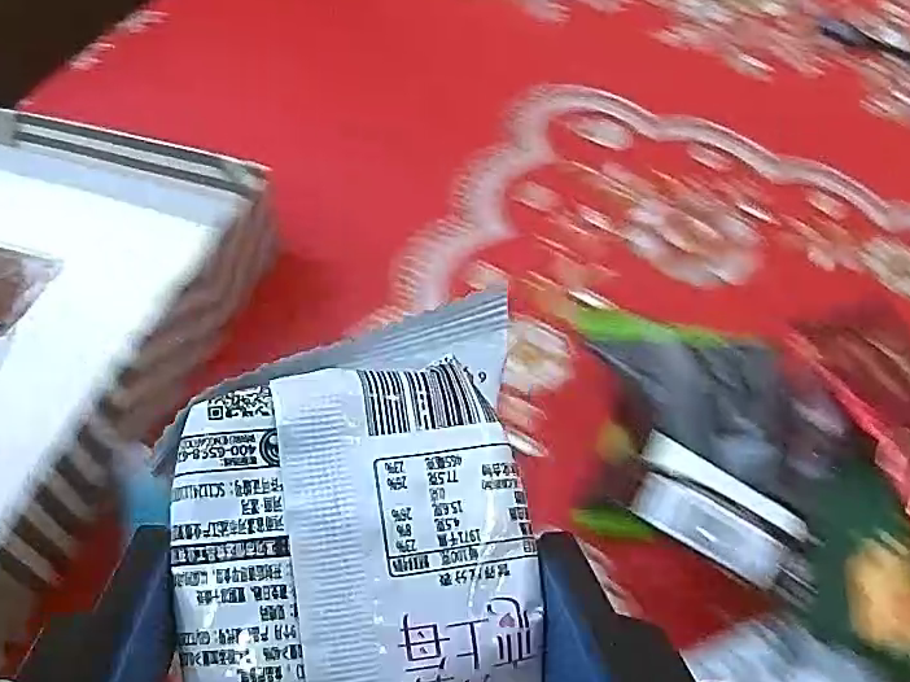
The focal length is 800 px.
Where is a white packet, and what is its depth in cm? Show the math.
Position in the image: (358, 580)
Edges: (176, 605), (533, 555)
Size in pixels = sqrt((533 - 176)**2 + (605 - 555)**2) = 360 px
Physical size ~ 5.1 cm
Distance from the camera = focal length * physical size / size in pixels = 800 * 5.1 / 360 = 11.3 cm
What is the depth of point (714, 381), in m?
0.19
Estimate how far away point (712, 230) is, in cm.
26.2
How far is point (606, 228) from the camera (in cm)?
26.7
